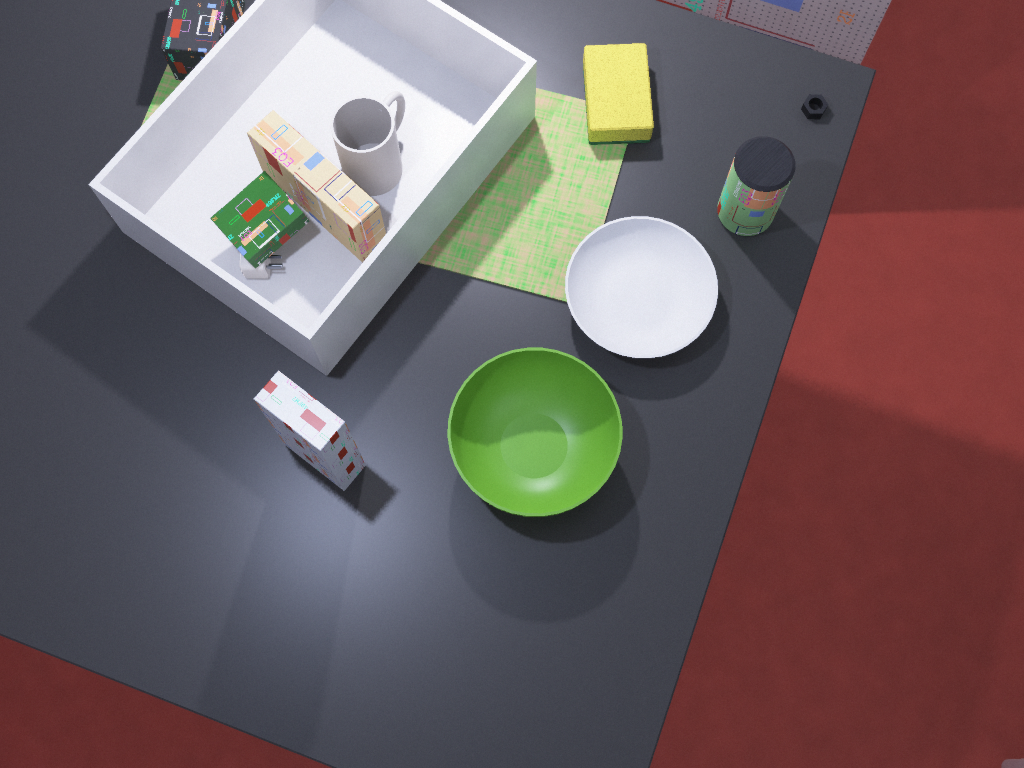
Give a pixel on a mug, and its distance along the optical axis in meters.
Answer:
(368, 132), 1.422 meters

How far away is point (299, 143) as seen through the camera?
4.425 feet

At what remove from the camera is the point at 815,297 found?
238.8 cm

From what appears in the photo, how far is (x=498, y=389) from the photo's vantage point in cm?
134.1

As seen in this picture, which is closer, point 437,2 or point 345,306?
point 345,306

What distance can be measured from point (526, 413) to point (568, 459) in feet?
0.227

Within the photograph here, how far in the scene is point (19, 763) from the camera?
212.8 cm

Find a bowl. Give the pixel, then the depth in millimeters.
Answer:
(641, 287), 1394 millimeters

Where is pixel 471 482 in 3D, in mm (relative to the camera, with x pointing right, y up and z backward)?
(-42, -103, -1285)

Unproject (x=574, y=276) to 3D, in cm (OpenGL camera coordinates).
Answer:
(7.0, 12.0, -137.7)

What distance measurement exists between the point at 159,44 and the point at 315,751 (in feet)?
2.813

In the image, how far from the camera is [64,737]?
2141mm

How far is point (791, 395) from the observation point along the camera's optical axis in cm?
232.8

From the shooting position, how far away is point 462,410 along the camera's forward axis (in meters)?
1.314

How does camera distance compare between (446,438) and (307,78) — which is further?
(307,78)

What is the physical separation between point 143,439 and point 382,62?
1.740 feet

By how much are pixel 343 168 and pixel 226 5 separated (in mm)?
246

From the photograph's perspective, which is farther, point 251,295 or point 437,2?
point 437,2

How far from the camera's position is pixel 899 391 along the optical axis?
91.74 inches
